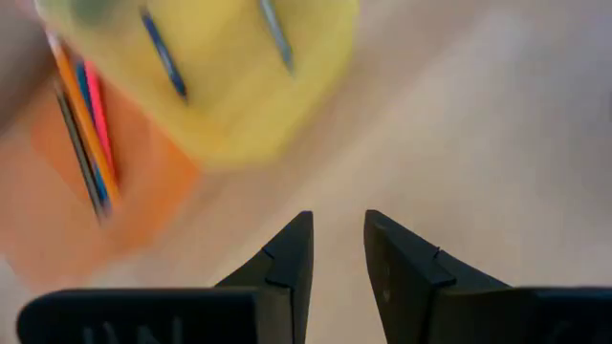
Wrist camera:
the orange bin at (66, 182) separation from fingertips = 10.2 inches
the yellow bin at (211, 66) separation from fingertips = 7.3 inches
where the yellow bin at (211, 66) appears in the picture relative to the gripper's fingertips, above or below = above
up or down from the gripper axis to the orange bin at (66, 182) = down
